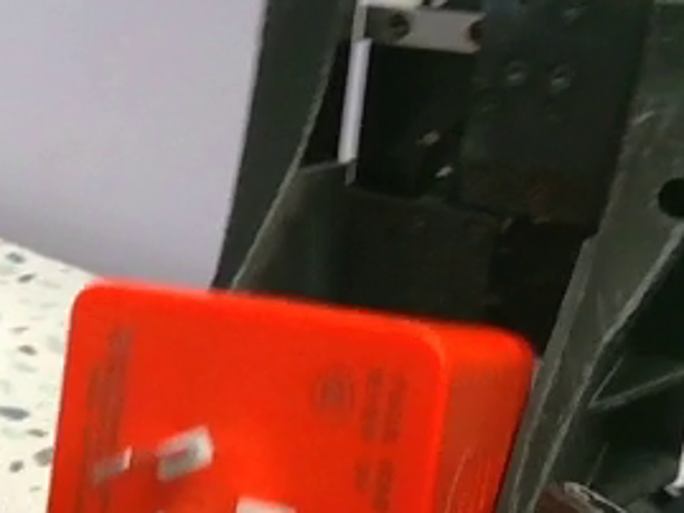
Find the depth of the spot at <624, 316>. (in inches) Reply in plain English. The spot at <624, 316> appears at a camera distance of 7.1 in.
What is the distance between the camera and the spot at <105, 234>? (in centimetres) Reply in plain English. Seen from the camera, the spot at <105, 234> lies at a depth of 83.7 cm.
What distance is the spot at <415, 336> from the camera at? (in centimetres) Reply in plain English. The depth of the spot at <415, 336> is 13.0 cm.
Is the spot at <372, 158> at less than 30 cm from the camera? yes
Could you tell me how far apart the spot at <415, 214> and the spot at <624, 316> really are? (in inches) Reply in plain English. The actual distance between the spot at <415, 214> and the spot at <624, 316> is close to 2.7 in.
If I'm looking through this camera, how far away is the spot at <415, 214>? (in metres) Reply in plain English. From where the picture was taken, the spot at <415, 214> is about 0.237 m away.
